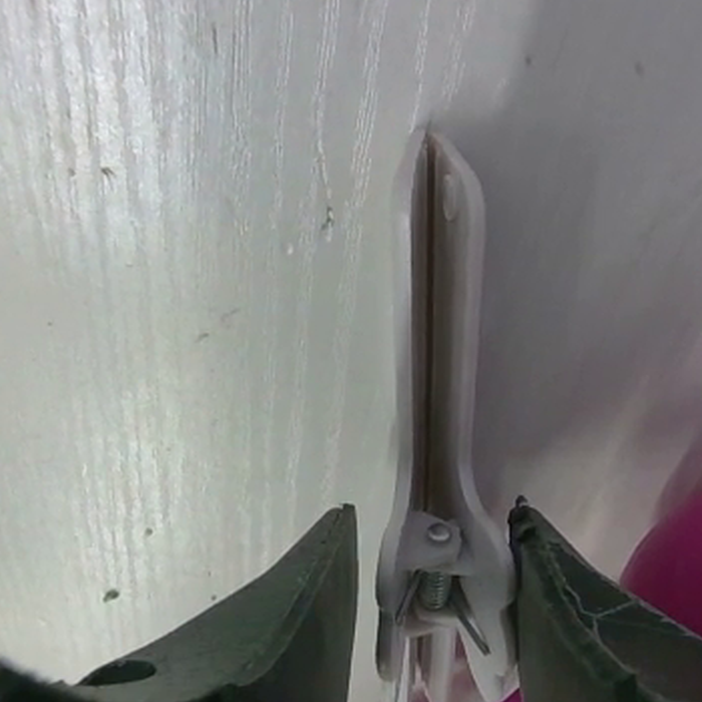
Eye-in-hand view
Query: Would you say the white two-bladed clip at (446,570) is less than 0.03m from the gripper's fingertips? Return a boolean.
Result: true
